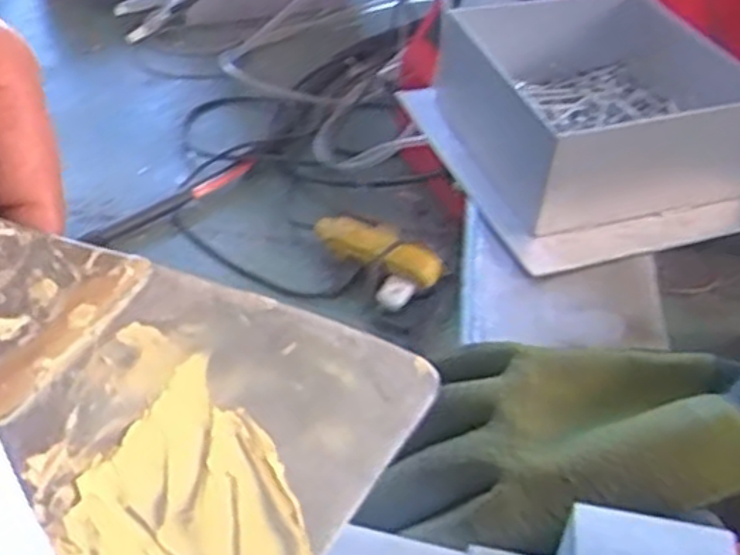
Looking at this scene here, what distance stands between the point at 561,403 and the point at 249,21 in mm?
1265

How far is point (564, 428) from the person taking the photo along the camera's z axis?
36.8cm

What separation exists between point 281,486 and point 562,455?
14.7 centimetres

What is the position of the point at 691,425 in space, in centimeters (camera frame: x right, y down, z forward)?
(12.1, 5.5, 34.7)

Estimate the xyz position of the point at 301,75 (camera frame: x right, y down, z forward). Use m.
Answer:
(-0.113, -0.332, 1.444)

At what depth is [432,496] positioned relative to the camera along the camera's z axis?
0.366 m

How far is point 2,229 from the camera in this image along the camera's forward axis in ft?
0.825

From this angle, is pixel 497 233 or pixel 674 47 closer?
pixel 497 233

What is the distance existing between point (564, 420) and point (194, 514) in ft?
0.595

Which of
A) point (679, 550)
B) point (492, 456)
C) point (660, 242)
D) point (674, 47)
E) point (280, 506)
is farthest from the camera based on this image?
point (674, 47)

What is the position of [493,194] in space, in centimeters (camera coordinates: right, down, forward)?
(7.6, -5.2, 55.6)

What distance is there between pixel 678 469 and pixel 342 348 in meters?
0.154

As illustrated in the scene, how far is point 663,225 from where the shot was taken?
53.5 cm

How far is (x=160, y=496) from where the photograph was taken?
241mm

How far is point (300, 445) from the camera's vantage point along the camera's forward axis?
254mm

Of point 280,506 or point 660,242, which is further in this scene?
point 660,242

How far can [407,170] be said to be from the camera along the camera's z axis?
3.870 ft

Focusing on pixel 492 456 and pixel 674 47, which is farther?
pixel 674 47

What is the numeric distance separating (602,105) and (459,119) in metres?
0.099

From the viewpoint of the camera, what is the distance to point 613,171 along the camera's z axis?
0.519 metres

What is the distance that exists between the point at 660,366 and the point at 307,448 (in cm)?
20.0

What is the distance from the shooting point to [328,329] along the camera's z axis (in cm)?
26.6

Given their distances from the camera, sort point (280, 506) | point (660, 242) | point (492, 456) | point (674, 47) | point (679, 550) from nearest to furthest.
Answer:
point (280, 506), point (679, 550), point (492, 456), point (660, 242), point (674, 47)
